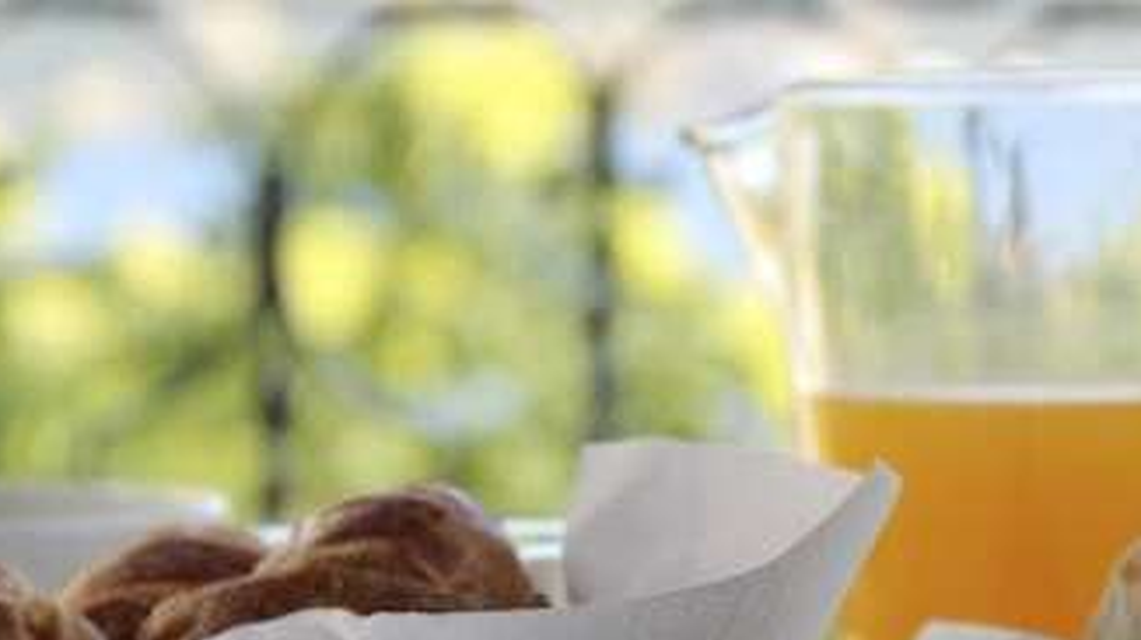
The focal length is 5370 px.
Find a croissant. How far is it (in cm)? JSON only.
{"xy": [348, 575], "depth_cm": 123.4}
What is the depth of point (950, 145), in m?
1.547
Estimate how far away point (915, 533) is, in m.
1.538
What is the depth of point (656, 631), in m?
1.172
